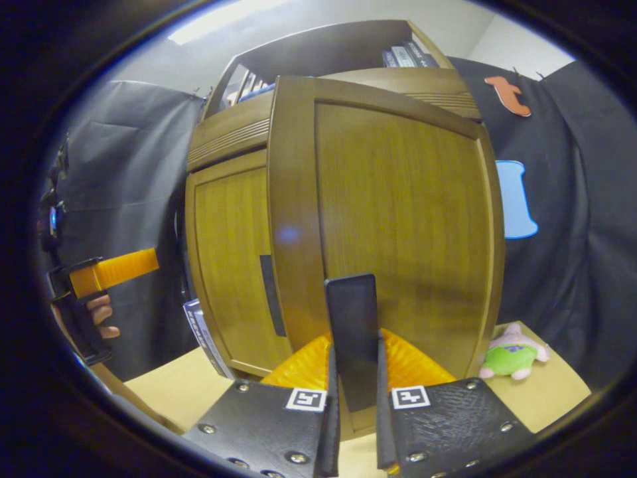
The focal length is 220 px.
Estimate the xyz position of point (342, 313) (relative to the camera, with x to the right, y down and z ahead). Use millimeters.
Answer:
(13, 49, 116)

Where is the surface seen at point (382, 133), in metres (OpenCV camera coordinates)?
(0.050, -0.103, 0.155)

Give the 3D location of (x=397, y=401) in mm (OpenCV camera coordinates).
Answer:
(26, 70, 54)

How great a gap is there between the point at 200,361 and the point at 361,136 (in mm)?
839

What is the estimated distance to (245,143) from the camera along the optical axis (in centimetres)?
32.7

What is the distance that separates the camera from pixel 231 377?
0.461 m

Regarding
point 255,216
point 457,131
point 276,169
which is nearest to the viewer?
point 276,169

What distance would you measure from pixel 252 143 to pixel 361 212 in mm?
278

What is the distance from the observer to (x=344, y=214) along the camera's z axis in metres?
0.153

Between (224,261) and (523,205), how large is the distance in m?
0.864

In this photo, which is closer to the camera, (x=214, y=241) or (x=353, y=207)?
(x=353, y=207)

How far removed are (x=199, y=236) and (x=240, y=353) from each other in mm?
304

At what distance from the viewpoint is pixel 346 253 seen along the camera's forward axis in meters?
0.155

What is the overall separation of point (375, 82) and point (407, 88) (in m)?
0.054

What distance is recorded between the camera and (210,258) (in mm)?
384

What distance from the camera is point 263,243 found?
33.8 cm

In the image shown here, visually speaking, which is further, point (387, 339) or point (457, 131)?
point (457, 131)

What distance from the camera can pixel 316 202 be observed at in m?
0.149

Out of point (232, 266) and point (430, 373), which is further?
point (232, 266)

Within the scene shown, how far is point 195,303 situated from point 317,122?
1.762 feet

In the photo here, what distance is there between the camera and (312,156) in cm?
14.7

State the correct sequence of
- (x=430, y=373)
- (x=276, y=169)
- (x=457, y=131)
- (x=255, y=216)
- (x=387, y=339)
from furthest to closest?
(x=255, y=216), (x=457, y=131), (x=276, y=169), (x=387, y=339), (x=430, y=373)

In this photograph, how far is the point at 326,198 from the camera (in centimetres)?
15.0
